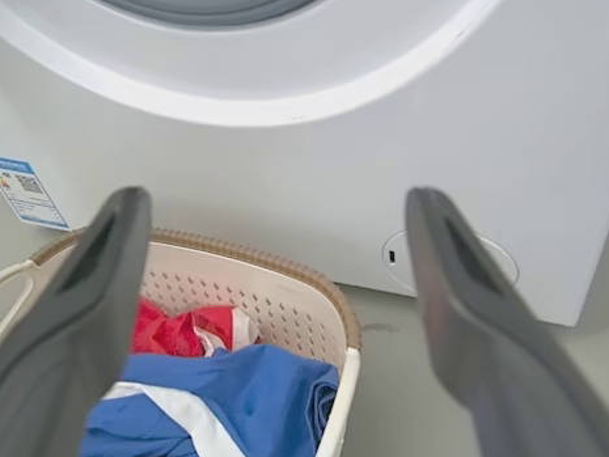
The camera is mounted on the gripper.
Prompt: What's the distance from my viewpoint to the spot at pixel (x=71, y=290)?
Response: 8.7 cm

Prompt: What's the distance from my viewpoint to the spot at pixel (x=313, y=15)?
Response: 42.6 cm

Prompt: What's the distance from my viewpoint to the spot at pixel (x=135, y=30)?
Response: 48.2 cm

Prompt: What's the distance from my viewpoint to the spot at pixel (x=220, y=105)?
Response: 50.7 cm

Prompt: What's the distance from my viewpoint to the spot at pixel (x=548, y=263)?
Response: 53.1 cm

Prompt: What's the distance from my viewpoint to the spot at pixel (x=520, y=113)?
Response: 42.1 cm

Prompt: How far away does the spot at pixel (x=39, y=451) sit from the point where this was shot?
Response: 7.1 cm

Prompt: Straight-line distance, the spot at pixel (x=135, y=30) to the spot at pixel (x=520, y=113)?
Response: 28.8 cm

